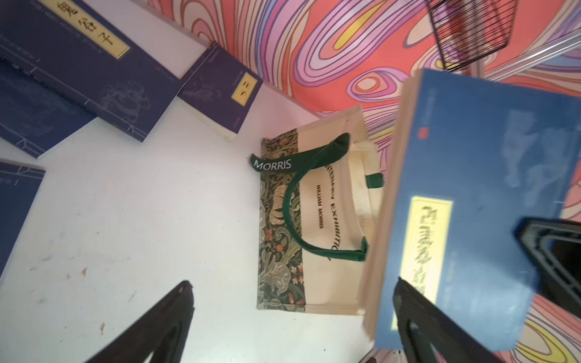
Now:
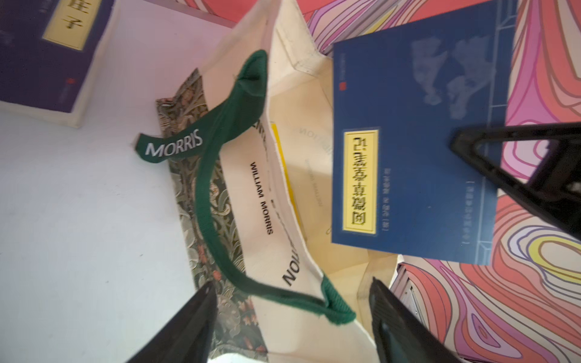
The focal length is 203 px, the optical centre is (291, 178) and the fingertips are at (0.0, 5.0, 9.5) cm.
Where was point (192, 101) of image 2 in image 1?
[287, 144]
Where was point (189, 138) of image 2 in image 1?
[281, 163]
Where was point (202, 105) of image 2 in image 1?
[294, 147]
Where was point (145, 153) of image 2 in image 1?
[253, 164]
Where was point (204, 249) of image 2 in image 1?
[273, 231]
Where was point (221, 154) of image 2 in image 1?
[304, 175]
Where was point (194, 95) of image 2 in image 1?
[290, 141]
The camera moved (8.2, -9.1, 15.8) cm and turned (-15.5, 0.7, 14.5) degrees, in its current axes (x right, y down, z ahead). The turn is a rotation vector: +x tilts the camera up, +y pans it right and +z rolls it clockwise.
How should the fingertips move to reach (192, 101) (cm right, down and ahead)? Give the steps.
In image 1: (287, 144)
Lens distortion: small
Without the rotation = (287, 144) rotated by (15.5, -0.7, -14.5) degrees = (268, 87)
Disparity in x = 268 - 192 = 76 px
Pixels from centre = 268 - 291 = -23 px
Depth = (focal length * move right - pixels from centre * move ahead) / disparity = (203 * 8.2 - (-23) * 15.8) / 76 = (1664.6 - (-363.4)) / 76 = 2028 / 76 = 26.7 cm
Right of the camera ~ -13.0 cm
Down from the camera ~ -9.4 cm
Offset = (right, down, depth) - fingertips = (-13.0, -9.4, 26.7) - (0.0, 5.0, 9.5) = (-13.0, -14.4, 17.2) cm
Between the fingers? no
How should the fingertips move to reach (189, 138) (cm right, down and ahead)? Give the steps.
In image 1: (281, 163)
Lens distortion: small
Without the rotation = (281, 163) rotated by (15.5, -0.7, -14.5) degrees = (267, 109)
Disparity in x = 267 - 189 = 78 px
Pixels from centre = 267 - 291 = -24 px
Depth = (focal length * move right - pixels from centre * move ahead) / disparity = (203 * 8.2 - (-24) * 15.8) / 78 = (1664.6 - (-379.2)) / 78 = 2043.8 / 78 = 26.2 cm
Right of the camera ~ -13.2 cm
Down from the camera ~ -4.8 cm
Offset = (right, down, depth) - fingertips = (-13.2, -4.8, 26.2) - (0.0, 5.0, 9.5) = (-13.2, -9.8, 16.7) cm
Between the fingers? no
